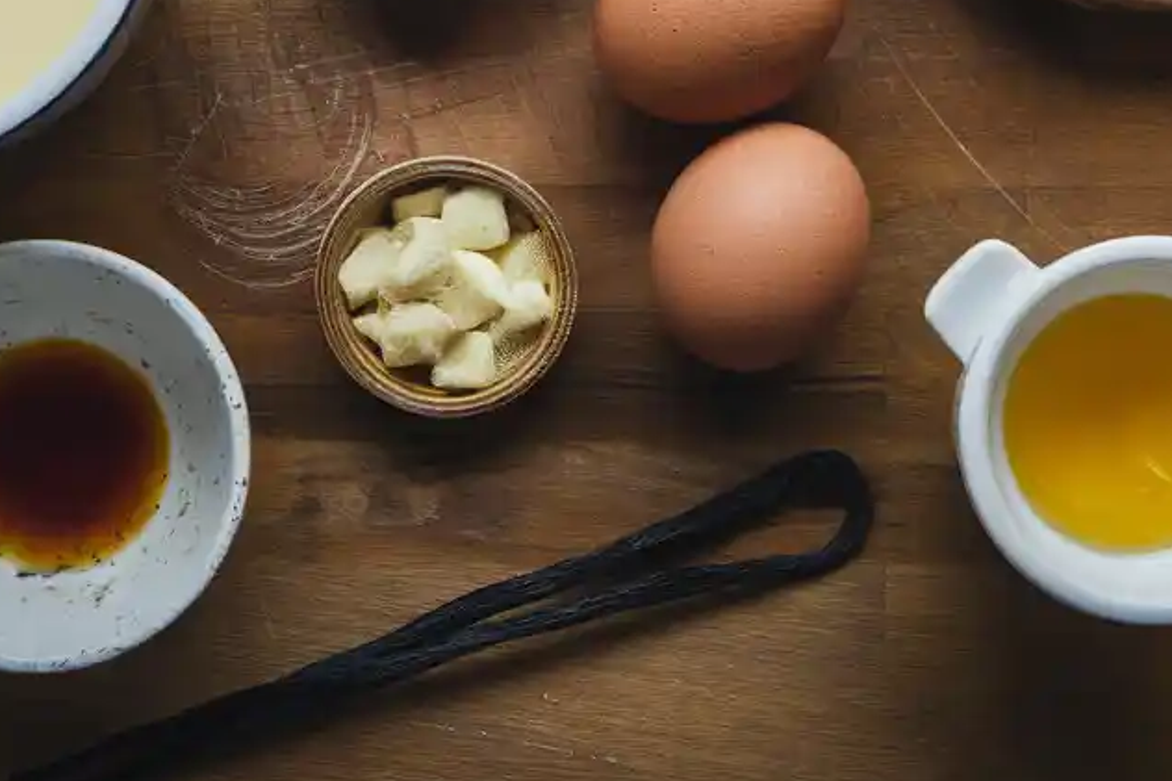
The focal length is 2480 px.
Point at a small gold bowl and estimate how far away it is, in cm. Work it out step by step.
Location: (377, 216)
Endpoints: (366, 182), (523, 392)
Span in pixels = sqrt((523 - 366)^2 + (392 - 182)^2) = 262 px
Physical span: about 5.9 cm
Distance from the camera = focal length * physical span / span in pixels = 2480 * 5.9 / 262 = 55.8 cm
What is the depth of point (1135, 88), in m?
0.579
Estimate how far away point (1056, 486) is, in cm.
54.6
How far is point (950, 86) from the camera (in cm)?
57.7
